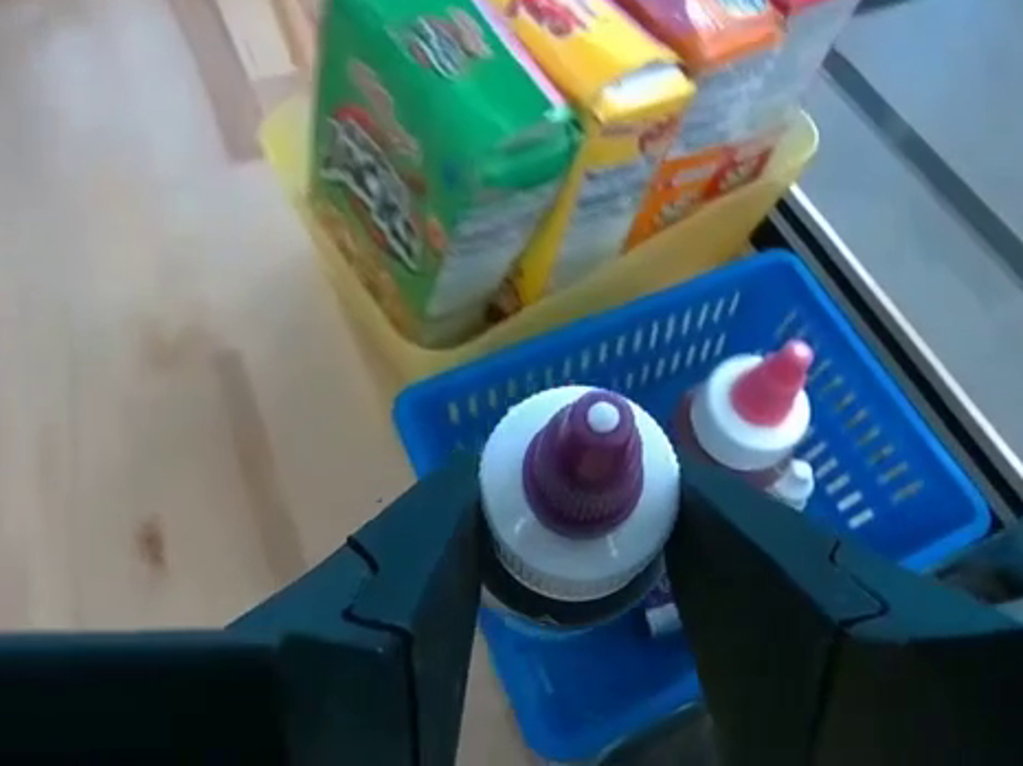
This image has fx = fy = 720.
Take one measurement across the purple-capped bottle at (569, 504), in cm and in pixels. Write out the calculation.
Real size ≈ 2.5 cm
Edge pixels: (484, 504), (677, 504)
Size in pixels = 677 - 484 = 193 px
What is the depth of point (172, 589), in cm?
24.5
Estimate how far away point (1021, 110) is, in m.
1.656
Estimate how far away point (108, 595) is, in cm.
24.3
